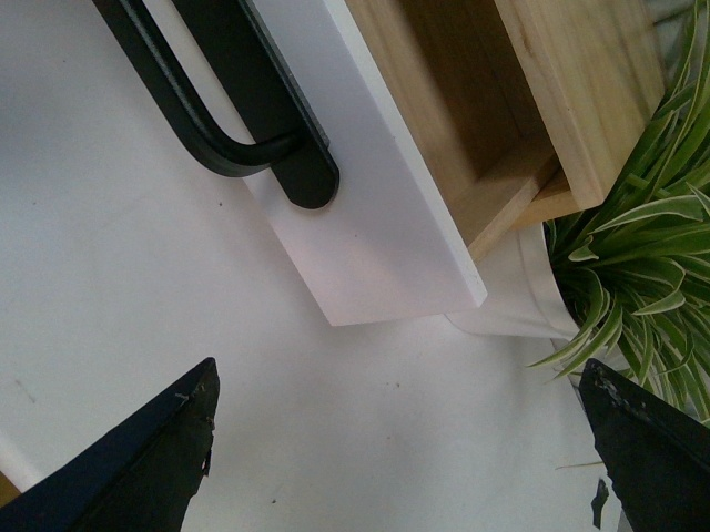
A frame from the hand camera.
**Question:** Please report the distance between the lens and the white pot. I need it in m. Tell me briefly.
**Answer:** Somewhere near 0.358 m.

**Question:** Depth-wise, which is further back, the striped-leaf plant or point (544, 397)? Tell me briefly.
**Answer:** The more distant is point (544, 397).

**Question:** If you measured from the camera, would point (514, 307) or point (18, 239) be closer? Tell me briefly.
**Answer:** Closer: point (18, 239)

